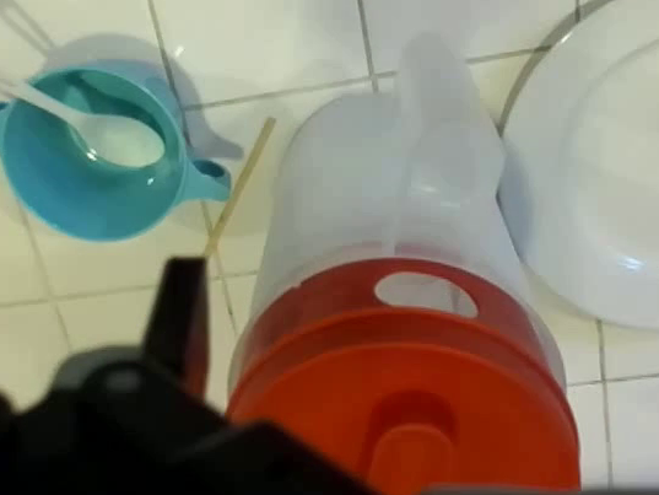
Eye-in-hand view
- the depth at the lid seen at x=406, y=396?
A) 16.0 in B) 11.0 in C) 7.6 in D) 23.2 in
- B
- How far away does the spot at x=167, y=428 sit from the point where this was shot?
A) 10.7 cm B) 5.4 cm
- A
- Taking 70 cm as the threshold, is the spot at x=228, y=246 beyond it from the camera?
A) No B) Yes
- A
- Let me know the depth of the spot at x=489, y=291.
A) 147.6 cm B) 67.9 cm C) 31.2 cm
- C
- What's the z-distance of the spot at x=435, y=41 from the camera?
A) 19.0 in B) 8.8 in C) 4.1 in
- A
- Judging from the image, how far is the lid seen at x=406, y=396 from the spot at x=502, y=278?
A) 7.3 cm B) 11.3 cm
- A
